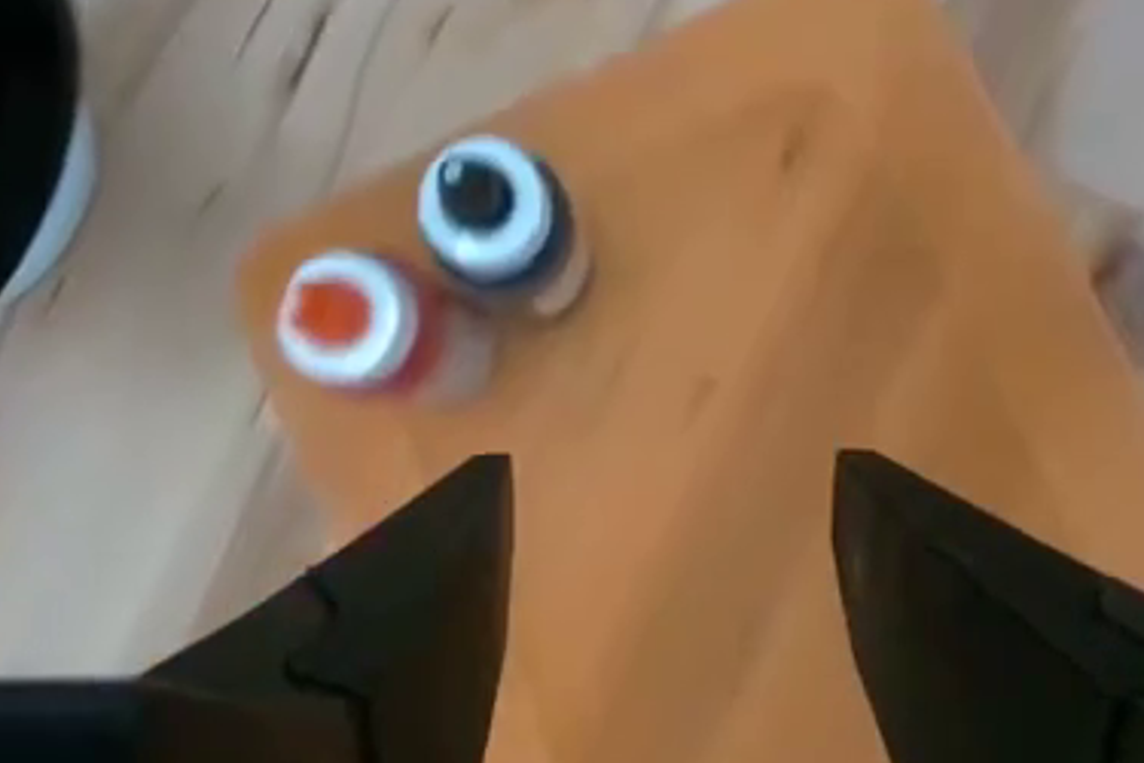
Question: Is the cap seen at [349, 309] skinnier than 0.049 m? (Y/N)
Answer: Y

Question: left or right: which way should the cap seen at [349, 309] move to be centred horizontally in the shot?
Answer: right

